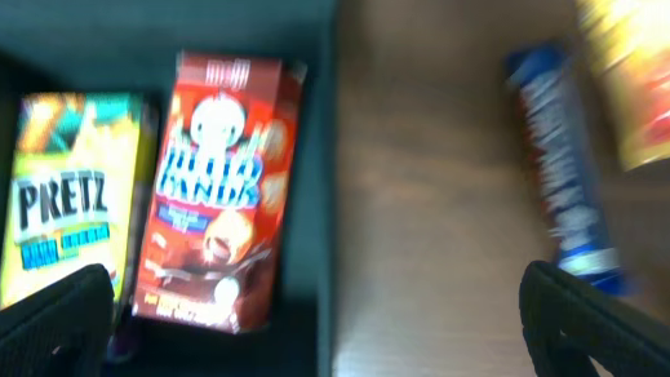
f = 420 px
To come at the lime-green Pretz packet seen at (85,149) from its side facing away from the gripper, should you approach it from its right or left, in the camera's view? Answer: left
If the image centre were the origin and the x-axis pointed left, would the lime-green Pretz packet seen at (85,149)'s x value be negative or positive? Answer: positive
